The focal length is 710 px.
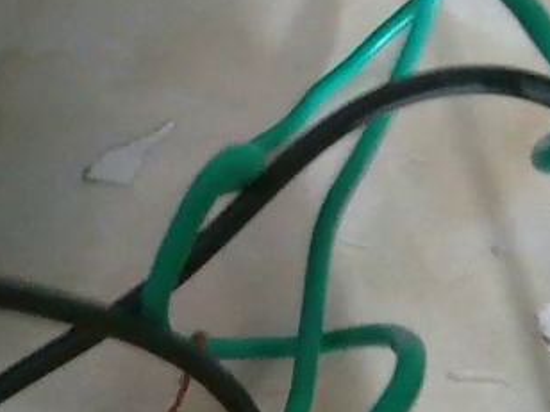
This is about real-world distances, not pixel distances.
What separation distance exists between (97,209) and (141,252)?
10 mm

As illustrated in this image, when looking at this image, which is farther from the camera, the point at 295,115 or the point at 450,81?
the point at 295,115

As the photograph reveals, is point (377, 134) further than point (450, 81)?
Yes

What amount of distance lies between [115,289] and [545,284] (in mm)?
65

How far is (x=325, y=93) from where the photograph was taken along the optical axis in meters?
0.117

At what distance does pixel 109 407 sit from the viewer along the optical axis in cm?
10.0

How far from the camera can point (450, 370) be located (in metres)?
0.101

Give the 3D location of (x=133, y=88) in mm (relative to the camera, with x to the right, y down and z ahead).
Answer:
(-24, -20, 119)

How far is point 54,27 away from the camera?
0.124 meters

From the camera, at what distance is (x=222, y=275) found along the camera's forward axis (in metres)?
0.107

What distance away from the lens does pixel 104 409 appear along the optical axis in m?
0.100

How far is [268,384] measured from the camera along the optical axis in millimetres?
100

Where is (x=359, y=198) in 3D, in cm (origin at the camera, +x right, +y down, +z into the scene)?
(1.3, -0.1, 11.0)

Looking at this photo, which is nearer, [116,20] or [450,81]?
[450,81]

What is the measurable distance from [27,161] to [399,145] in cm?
6.0

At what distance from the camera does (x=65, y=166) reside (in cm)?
11.4

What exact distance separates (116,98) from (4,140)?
2.0 cm
